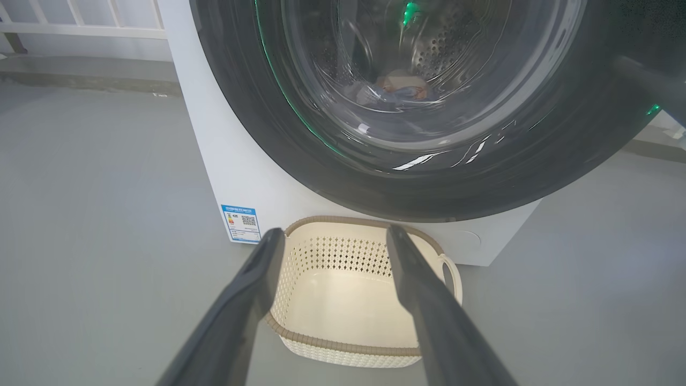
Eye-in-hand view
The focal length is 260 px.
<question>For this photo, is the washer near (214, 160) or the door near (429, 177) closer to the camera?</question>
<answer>the door</answer>
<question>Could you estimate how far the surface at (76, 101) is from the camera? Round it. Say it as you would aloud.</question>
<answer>eighty-nine centimetres</answer>
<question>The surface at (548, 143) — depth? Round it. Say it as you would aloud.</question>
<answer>thirty-one centimetres</answer>
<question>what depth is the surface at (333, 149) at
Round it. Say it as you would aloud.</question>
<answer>thirty-six centimetres</answer>
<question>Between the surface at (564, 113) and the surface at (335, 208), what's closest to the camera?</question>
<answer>the surface at (564, 113)</answer>
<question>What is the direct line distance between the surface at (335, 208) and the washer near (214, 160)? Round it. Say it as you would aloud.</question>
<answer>twenty-two centimetres</answer>
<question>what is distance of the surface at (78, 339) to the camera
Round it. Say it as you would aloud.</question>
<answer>forty centimetres</answer>
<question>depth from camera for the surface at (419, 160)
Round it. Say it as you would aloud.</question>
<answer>thirty-six centimetres</answer>
